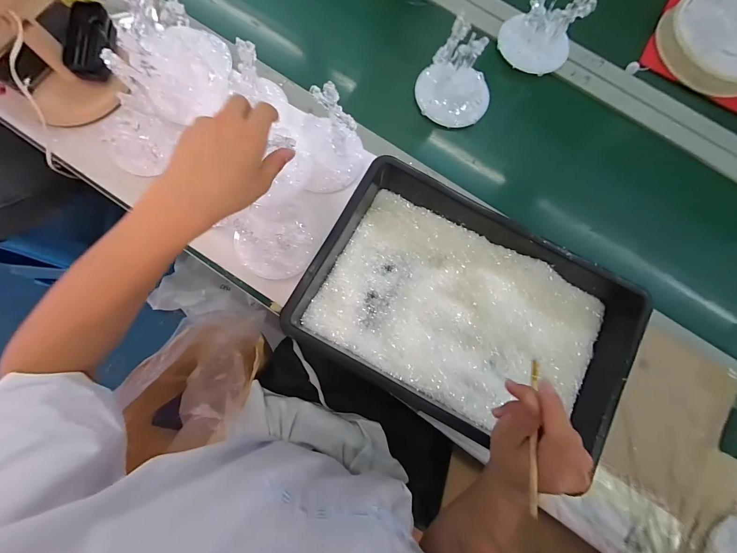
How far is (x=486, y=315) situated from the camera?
447mm

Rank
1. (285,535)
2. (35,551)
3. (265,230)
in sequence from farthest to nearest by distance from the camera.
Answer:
(265,230) > (285,535) > (35,551)

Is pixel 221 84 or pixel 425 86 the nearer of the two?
pixel 221 84

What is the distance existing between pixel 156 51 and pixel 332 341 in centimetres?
50.6

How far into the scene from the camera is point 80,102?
0.504 m

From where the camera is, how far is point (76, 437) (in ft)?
0.819

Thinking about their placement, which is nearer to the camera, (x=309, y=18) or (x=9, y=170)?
(x=9, y=170)

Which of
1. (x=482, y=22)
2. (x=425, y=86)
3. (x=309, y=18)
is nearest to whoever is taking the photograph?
(x=425, y=86)

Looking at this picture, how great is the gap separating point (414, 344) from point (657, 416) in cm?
45.3

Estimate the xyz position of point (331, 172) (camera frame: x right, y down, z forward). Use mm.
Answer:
(-60, -167, 502)

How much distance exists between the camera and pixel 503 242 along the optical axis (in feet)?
1.506

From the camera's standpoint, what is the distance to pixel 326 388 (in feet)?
1.846

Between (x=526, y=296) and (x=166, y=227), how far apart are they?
44.5cm

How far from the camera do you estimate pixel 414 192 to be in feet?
1.550

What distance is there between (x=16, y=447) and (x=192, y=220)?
0.684 ft

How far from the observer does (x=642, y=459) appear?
1.866ft

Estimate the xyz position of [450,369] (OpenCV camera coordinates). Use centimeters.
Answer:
(11.7, 13.3, 44.7)

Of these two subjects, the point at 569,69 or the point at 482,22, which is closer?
the point at 569,69

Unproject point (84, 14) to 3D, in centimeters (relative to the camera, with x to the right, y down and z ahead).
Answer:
(-43.9, -40.4, 48.2)

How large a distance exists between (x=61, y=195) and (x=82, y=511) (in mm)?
756

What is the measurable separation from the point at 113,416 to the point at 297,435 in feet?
0.856

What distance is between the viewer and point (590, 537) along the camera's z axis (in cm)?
46.9

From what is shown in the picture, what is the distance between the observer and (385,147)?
526 millimetres
